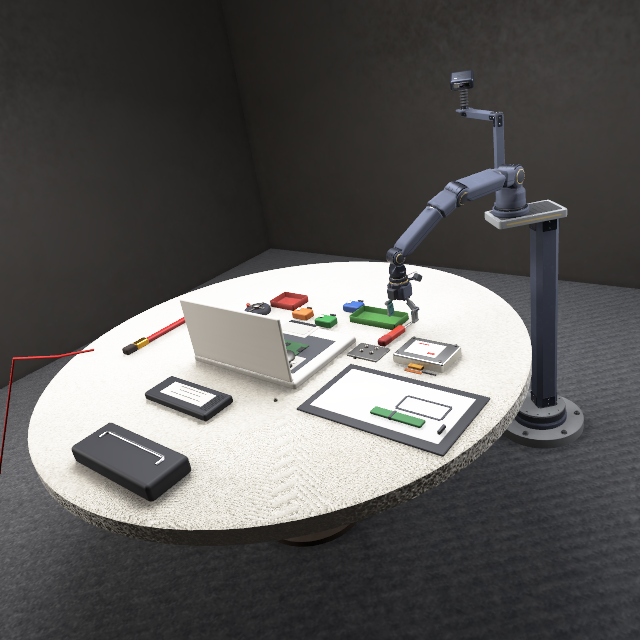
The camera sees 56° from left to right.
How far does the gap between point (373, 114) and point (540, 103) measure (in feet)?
3.92

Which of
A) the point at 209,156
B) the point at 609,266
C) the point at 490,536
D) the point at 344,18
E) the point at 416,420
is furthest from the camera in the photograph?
the point at 209,156

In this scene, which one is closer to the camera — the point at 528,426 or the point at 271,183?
the point at 528,426

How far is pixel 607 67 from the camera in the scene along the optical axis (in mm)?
3299

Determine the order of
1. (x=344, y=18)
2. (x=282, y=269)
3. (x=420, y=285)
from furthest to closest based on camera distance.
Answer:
(x=344, y=18), (x=282, y=269), (x=420, y=285)

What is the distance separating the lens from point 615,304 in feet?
11.72

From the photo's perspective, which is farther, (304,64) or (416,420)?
(304,64)

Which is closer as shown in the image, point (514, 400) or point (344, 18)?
point (514, 400)

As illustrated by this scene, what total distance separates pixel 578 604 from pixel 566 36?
9.612 ft

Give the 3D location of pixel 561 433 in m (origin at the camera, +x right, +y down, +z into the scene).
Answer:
(1.014, 0.477, 2.534)

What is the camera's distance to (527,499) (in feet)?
7.53

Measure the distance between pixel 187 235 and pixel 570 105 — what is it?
289.0 cm

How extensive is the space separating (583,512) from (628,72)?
2.40m

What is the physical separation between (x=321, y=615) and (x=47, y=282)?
295.1 cm

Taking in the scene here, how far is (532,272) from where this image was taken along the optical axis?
2.39 m

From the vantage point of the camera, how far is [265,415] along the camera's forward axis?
1.78 metres

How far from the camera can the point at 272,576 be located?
2.15m

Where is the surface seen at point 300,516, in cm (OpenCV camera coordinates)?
(-4.5, 45.1, 138.3)

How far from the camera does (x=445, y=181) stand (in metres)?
4.20

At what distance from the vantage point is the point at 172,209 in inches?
183.55

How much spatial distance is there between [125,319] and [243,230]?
135.9 cm

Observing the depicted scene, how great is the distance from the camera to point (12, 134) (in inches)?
144.20

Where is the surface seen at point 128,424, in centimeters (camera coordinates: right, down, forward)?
(-58.7, 32.1, 185.1)
